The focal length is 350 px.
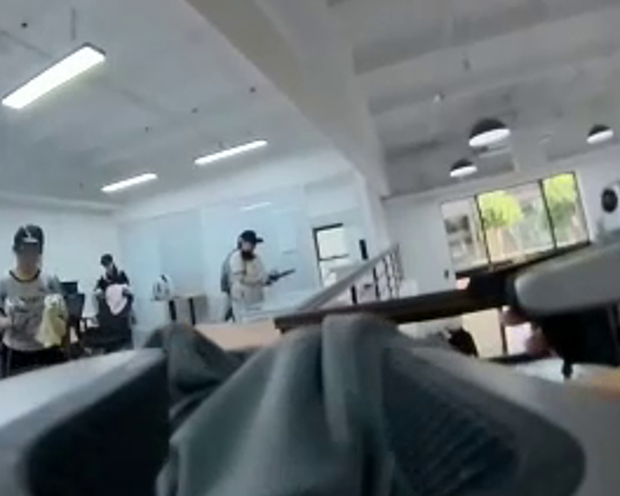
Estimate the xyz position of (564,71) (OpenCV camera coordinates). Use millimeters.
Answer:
(5041, -3165, 5619)

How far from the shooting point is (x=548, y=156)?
657.5 cm

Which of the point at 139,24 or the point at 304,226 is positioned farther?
the point at 304,226

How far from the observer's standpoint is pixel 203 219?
6.58m

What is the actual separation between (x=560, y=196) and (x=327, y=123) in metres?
6.28

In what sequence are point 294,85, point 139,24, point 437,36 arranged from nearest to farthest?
point 294,85
point 139,24
point 437,36

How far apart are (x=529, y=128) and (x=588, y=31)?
7.709 ft

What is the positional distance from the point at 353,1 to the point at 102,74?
332.4 centimetres

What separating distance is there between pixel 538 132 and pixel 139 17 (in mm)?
7527

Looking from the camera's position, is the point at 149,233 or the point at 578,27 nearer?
the point at 578,27

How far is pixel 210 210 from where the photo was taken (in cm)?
656.1

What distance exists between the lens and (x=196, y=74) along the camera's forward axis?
439.8cm

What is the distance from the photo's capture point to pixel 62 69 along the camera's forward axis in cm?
220.3

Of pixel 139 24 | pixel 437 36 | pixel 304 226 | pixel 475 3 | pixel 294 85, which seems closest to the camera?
pixel 294 85

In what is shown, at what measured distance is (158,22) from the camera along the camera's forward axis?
3.13 m

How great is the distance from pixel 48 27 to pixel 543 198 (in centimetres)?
865.1

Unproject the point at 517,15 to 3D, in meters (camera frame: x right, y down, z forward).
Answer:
(3.134, -3.223, 4.132)

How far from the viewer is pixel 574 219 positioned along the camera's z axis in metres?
6.58

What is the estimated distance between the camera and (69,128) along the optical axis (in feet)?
16.07

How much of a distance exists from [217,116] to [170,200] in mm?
1980

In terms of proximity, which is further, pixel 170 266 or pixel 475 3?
pixel 170 266

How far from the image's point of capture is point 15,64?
9.885ft

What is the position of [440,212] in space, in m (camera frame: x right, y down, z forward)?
(2.665, -0.665, 7.111)
